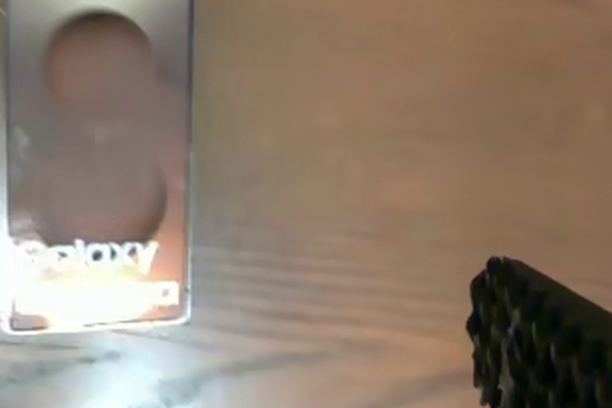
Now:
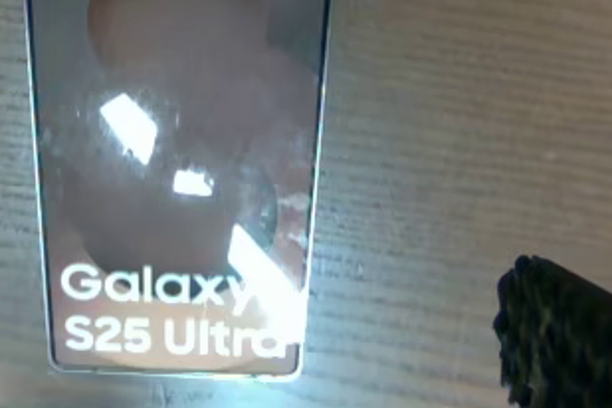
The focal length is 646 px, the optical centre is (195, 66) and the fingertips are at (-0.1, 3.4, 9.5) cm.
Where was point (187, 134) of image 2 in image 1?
[110, 142]
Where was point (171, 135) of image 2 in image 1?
[99, 143]
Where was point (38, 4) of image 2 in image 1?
[12, 56]
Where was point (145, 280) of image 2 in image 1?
[78, 250]
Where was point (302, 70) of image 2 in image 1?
[178, 95]
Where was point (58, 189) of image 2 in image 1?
[19, 186]
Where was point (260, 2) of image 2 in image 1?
[151, 54]
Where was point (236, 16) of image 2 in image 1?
[136, 64]
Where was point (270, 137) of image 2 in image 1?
[162, 141]
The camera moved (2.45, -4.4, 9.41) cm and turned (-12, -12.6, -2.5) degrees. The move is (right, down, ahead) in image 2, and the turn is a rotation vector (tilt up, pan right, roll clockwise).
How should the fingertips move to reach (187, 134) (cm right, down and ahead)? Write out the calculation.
Same point in image 1: (110, 142)
Lens distortion: small
Without the rotation = (110, 142) rotated by (12, 12.6, 2.5) degrees = (253, 5)
Disparity in y = 5 - 134 = -129 px
Pixels from centre = 5 - 66 = -61 px
Depth = (focal length × move down - pixels from centre × move ahead) / disparity = (646 × (-4.4) - (-61) × 9.41) / (-129) = (-2842.4 - (-574.01)) / (-129) = -2268.39 / (-129) = 17.6 cm
Right of the camera = (x - centre x) × depth / focal length = (187 - 195) × 17.6 / 646 = -0.2 cm
Down from the camera = (y - centre y) × depth / focal length = (134 - 66) × 17.6 / 646 = 1.9 cm
Offset = (right, down, depth) - fingertips = (-0.2, 1.9, 17.6) - (-0.1, 3.4, 9.5) = (-0.1, -1.5, 8.1) cm
Between the fingers? no
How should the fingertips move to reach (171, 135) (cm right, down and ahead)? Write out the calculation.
Same point in image 1: (99, 143)
Lens distortion: small
Without the rotation = (99, 143) rotated by (12, 12.6, 2.5) degrees = (242, 5)
Disparity in y = 5 - 135 = -130 px
Pixels from centre = 5 - 66 = -61 px
Depth = (focal length × move down - pixels from centre × move ahead) / disparity = (646 × (-4.4) - (-61) × 9.41) / (-130) = (-2842.4 - (-574.01)) / (-130) = -2268.39 / (-130) = 17.4 cm
Right of the camera = (x - centre x) × depth / focal length = (171 - 195) × 17.4 / 646 = -0.6 cm
Down from the camera = (y - centre y) × depth / focal length = (135 - 66) × 17.4 / 646 = 1.9 cm
Offset = (right, down, depth) - fingertips = (-0.6, 1.9, 17.4) - (-0.1, 3.4, 9.5) = (-0.5, -1.5, 7.9) cm
Between the fingers? no
